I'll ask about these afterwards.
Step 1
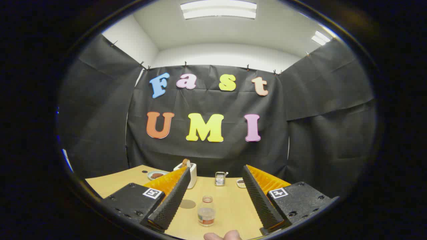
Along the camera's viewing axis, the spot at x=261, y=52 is 137.7 cm out.
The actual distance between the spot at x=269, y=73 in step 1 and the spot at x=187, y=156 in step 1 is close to 154.8 cm.
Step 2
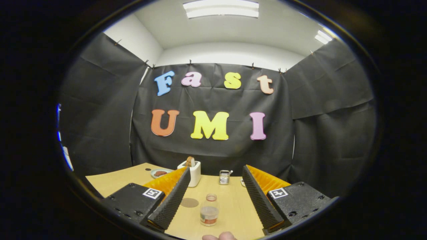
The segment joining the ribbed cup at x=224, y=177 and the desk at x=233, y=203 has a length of 26.2 cm.
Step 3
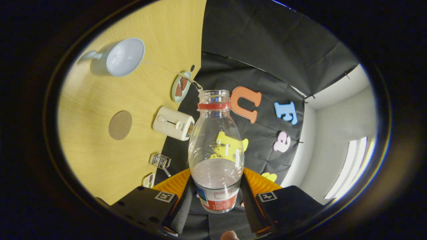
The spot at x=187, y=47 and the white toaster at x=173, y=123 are 41.7 cm apart.
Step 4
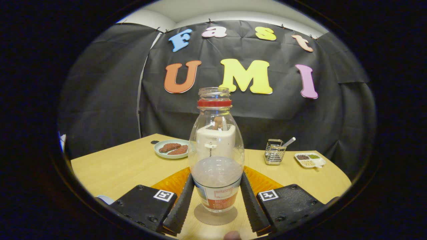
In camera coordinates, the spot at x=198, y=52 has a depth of 67.3 cm.
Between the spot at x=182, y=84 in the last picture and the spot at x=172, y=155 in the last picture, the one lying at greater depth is the spot at x=182, y=84 in the last picture.
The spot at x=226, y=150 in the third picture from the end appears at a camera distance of 95.1 cm.
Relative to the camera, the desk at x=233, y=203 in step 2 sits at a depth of 39.8 cm.
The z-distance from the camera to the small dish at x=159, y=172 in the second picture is 66.3 cm.
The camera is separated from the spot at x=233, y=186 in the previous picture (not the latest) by 9.8 cm.
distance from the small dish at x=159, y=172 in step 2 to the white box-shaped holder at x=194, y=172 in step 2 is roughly 31.4 cm
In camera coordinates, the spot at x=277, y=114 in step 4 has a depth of 57.9 cm.
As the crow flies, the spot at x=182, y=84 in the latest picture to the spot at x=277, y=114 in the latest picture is 68.8 cm.
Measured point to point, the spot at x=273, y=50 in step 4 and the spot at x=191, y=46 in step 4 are 65.7 cm apart.
